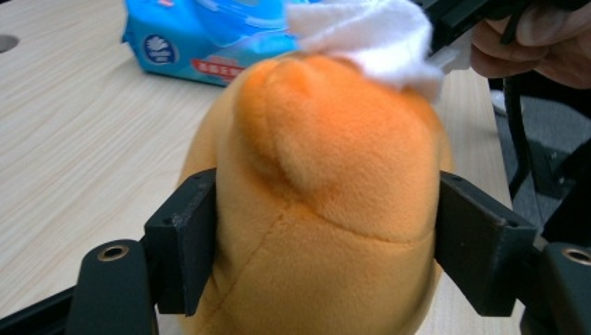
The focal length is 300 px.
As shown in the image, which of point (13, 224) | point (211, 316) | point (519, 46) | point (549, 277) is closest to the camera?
point (549, 277)

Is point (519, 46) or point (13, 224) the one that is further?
point (13, 224)

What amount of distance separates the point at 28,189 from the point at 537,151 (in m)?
1.587

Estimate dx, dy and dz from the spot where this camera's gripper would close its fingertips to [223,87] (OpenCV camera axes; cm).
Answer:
(-7.9, -8.6, 18.0)

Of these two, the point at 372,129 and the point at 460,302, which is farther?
the point at 460,302

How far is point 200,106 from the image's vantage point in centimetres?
27.4

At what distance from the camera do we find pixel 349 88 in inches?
2.77

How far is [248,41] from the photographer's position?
0.837 ft

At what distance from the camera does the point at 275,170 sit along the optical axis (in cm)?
6.9

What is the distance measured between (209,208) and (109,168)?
180 millimetres

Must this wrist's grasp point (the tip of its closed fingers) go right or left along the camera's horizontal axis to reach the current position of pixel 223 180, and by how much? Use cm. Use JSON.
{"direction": "left", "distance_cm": 2.9}

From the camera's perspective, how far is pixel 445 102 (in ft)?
1.011

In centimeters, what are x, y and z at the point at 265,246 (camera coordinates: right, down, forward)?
(-0.7, 1.9, 7.2)

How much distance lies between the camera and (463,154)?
0.258 m

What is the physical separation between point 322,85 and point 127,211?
180mm

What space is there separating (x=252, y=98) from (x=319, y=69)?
0.018m

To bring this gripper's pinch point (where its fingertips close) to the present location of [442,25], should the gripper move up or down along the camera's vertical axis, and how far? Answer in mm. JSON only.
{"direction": "up", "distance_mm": 55}

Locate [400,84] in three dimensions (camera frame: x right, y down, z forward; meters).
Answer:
(0.032, -0.026, 0.092)

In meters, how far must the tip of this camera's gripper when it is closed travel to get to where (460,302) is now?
0.126

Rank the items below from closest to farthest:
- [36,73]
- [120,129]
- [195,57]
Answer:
[120,129] < [195,57] < [36,73]

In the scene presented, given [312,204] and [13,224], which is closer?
[312,204]

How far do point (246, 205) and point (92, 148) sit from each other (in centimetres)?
21.6

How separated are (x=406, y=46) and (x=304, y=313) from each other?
0.083 meters

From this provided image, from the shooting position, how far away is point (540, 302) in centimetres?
6.2

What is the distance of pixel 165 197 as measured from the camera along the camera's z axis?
207 mm

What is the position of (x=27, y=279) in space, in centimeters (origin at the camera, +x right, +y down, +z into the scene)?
(-14.7, 6.1, 16.5)

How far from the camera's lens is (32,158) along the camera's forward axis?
0.726ft
